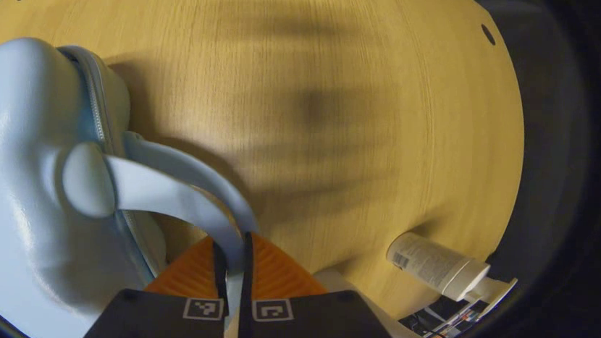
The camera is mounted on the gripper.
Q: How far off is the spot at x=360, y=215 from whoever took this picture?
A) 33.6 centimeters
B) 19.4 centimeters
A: B
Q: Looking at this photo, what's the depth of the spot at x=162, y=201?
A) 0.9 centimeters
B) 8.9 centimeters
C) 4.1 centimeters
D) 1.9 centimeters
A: B
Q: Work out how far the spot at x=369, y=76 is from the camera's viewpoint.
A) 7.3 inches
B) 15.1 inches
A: A
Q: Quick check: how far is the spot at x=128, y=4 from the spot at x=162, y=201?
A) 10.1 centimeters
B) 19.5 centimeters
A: B
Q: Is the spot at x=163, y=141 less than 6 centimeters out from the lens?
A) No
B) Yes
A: A
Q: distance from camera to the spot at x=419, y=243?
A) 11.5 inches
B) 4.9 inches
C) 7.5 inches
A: C
